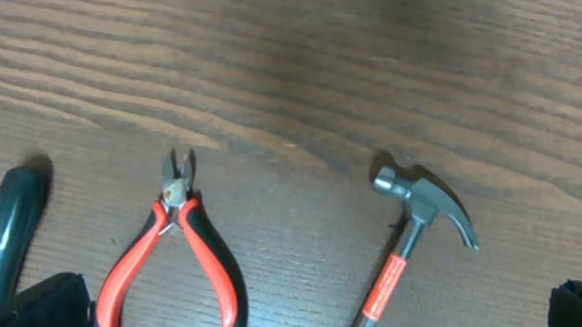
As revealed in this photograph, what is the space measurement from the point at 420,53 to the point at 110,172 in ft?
0.635

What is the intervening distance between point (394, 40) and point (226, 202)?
5.37 inches

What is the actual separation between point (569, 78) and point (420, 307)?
16.0 cm

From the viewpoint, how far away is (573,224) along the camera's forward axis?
0.853 ft

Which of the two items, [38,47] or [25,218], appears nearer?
[25,218]

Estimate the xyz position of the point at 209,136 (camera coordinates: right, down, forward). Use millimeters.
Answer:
(-47, -16, 277)

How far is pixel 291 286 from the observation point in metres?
0.267

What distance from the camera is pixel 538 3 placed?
0.896ft

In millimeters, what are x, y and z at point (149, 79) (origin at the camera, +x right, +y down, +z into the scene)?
(-83, -50, 283)

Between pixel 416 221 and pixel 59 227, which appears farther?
pixel 59 227

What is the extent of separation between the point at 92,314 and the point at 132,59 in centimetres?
14.5

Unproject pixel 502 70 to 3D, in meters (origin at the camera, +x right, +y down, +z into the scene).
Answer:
(0.126, -0.055, 0.271)

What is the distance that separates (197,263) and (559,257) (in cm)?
20.3

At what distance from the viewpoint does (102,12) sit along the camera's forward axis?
0.946ft

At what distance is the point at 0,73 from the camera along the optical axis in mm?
288

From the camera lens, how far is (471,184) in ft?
0.872

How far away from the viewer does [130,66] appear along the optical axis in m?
0.284

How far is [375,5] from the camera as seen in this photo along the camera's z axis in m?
0.279

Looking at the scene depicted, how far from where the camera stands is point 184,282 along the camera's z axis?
27.0cm

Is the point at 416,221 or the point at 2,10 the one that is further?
the point at 2,10

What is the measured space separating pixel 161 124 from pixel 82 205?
2.47 inches
